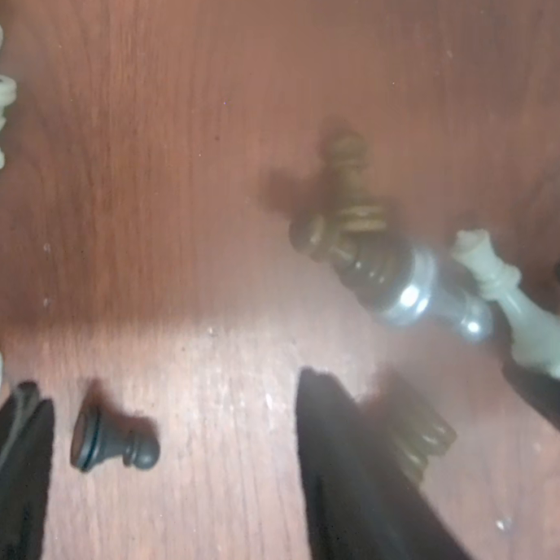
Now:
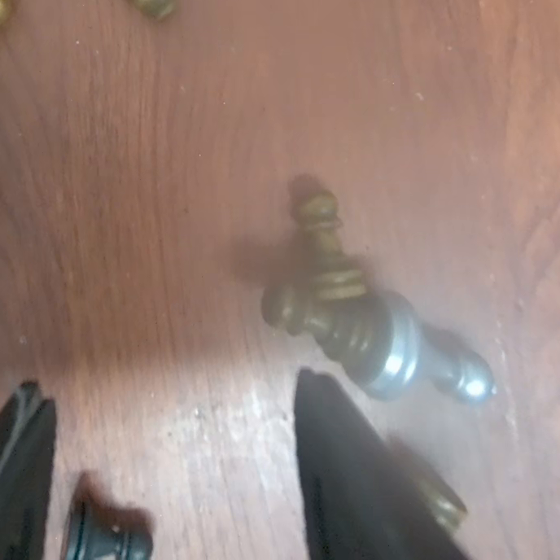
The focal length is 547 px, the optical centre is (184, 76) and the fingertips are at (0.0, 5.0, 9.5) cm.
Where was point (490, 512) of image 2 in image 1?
[472, 442]
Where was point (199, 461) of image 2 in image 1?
[208, 377]
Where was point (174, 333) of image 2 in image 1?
[196, 254]
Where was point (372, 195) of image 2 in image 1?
[396, 142]
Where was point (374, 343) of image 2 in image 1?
[391, 278]
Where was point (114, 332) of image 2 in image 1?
[138, 248]
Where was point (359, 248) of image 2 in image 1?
[381, 189]
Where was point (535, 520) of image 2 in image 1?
[511, 453]
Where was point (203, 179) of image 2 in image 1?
[238, 110]
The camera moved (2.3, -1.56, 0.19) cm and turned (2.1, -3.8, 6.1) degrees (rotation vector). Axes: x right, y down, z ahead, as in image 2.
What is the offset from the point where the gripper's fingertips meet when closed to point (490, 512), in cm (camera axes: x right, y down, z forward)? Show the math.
Same point in image 1: (472, 442)
Lens distortion: small
With the camera's turn undone = (472, 442) rotated by (-2.1, 3.8, -6.1) degrees = (570, 451)
Disparity in x = 570 − 490 = 80 px
Pixels from centre = 570 − 184 = 386 px
Depth = (focal length × move right − pixels from centre × move ahead) / disparity = (547 × 2.3 − 386 × 0.19) / 80 = (1258.1 − 73.34) / 80 = 1184.76 / 80 = 14.8 cm
Right of the camera ≈ 8.3 cm
Down from the camera ≈ 11.1 cm
From the fingertips = (right, down, depth) − fingertips = (8.3, 11.1, 14.8) − (0.0, 5.0, 9.5) = (8.3, 6.1, 5.3) cm
Is that point where the fingertips would close? no
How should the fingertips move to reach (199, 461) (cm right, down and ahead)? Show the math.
Same point in image 1: (208, 377)
Lens distortion: small
With the camera's turn undone = (208, 377) rotated by (-2.1, 3.8, -6.1) degrees = (279, 400)
Disparity in x = 279 − 199 = 80 px
Pixels from centre = 279 − 184 = 95 px
Depth = (focal length × move right − pixels from centre × move ahead) / disparity = (547 × 2.3 − 95 × 0.19) / 80 = (1258.1 − 18.05) / 80 = 1240.05 / 80 = 15.5 cm
Right of the camera ≈ 0.4 cm
Down from the camera ≈ 10.2 cm
From the fingertips = (right, down, depth) − fingertips = (0.4, 10.2, 15.5) − (0.0, 5.0, 9.5) = (0.4, 5.2, 6.0) cm
Is that point where the fingertips would close? no
